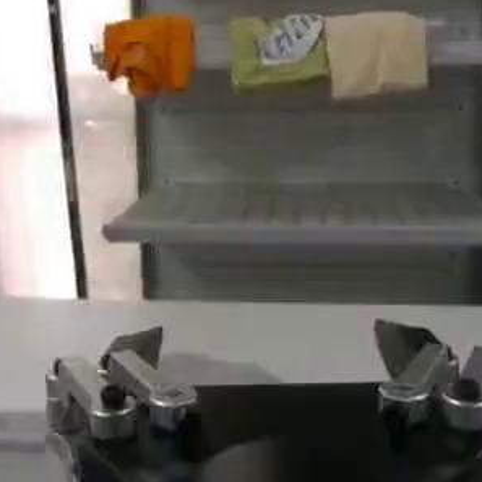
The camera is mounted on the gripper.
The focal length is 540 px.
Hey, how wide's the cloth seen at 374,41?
Roughly 7.5 inches.
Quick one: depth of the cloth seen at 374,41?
Maybe 40.7 inches.
